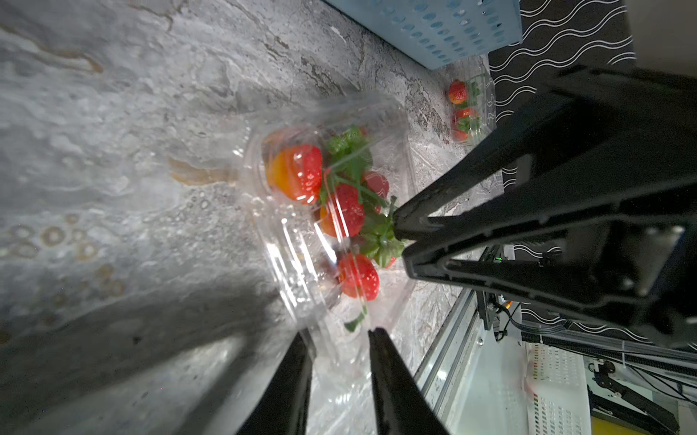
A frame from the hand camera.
distance camera the container at (x=286, y=244)
Answer:
The camera is 113mm from the container at (x=286, y=244).
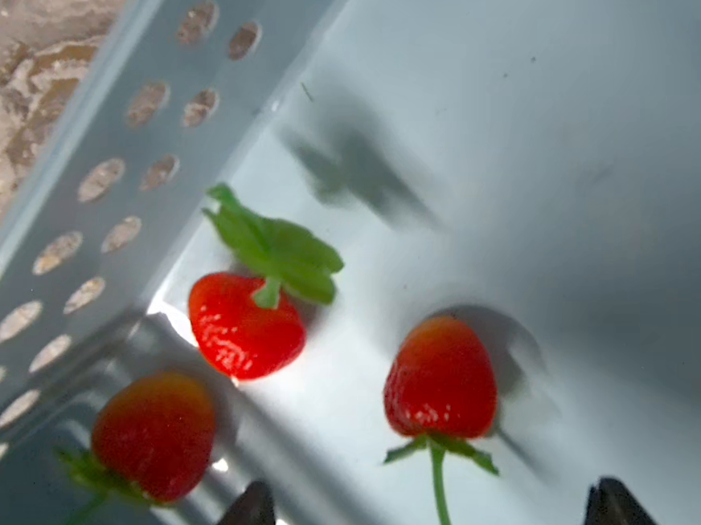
distance camera the spot at pixel (x=88, y=431)
Answer:
The camera is 152mm from the spot at pixel (x=88, y=431).
